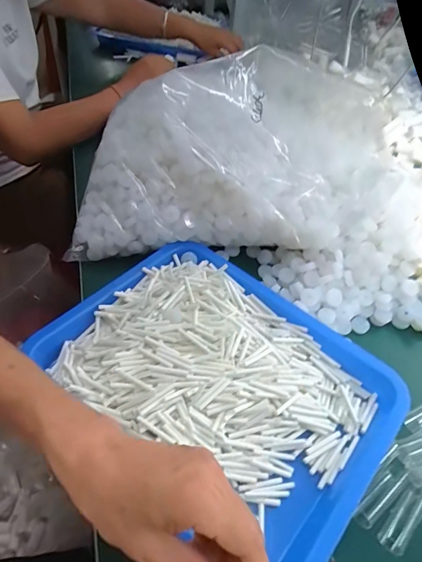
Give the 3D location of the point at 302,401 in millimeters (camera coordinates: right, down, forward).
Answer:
(92, 121, 399)

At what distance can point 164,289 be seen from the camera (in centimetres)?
45.7

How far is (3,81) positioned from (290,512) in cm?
73.7

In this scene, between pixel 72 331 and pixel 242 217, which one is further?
pixel 242 217

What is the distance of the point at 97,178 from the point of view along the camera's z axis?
50.7cm

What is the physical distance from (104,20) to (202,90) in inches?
25.75

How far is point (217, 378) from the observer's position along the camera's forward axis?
0.392 metres

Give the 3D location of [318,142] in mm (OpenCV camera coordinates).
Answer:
(150, -195, 557)

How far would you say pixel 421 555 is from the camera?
0.331 m

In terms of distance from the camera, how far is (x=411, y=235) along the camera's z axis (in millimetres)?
510

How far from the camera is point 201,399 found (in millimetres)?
379

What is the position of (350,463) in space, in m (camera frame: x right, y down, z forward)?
(0.129, 0.169, 0.368)

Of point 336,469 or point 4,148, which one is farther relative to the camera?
point 4,148

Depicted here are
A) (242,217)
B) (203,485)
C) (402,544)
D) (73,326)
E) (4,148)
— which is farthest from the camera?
(4,148)

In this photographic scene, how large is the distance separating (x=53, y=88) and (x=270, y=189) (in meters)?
1.955

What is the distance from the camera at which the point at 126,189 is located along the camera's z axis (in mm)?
497

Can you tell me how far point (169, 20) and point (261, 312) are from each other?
0.784 meters

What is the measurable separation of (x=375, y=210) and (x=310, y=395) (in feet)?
0.851

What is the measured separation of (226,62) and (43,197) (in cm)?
51.0

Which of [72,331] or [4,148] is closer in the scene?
[72,331]

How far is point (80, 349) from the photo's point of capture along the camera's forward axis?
1.364ft

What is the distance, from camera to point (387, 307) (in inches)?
19.13

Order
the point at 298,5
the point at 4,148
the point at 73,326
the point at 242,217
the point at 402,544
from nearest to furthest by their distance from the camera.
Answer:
the point at 402,544
the point at 73,326
the point at 242,217
the point at 4,148
the point at 298,5
